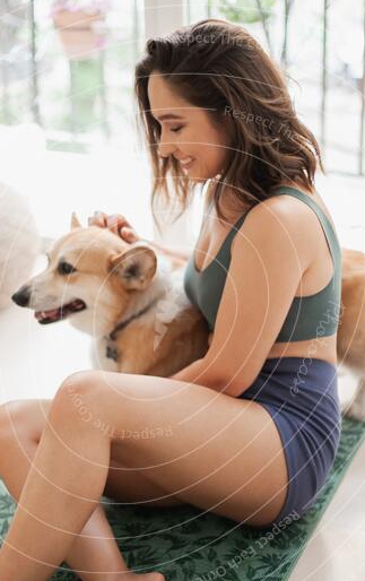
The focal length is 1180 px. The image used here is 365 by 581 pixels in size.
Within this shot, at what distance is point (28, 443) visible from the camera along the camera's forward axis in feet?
6.90

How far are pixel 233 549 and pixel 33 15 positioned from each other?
1.99 metres

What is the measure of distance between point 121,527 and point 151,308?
43 centimetres

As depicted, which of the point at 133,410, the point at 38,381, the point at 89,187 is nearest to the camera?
the point at 133,410

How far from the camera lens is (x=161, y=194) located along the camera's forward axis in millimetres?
2637

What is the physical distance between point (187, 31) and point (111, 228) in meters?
0.45

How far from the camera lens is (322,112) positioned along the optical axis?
335 cm

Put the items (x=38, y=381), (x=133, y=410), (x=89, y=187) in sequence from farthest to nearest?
1. (x=89, y=187)
2. (x=38, y=381)
3. (x=133, y=410)

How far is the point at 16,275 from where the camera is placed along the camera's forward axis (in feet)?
10.3

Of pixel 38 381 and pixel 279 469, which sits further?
pixel 38 381

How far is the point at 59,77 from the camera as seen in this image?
3663 millimetres

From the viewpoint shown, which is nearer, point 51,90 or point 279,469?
point 279,469

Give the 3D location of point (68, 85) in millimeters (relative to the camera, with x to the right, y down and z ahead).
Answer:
(-354, -634, 3676)

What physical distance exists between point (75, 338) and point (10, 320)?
0.65ft

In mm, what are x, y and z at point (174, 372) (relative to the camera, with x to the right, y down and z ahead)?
(-15, 159, 2276)

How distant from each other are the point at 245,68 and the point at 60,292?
574 mm

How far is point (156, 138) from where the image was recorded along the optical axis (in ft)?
7.17

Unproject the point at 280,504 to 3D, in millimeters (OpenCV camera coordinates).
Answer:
(177, 385, 2101)

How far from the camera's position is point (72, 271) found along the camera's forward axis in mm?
2264

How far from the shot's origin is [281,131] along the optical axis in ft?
6.84

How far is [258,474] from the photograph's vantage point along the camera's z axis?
79.4 inches

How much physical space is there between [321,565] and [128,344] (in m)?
0.56

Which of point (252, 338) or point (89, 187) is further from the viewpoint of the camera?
point (89, 187)
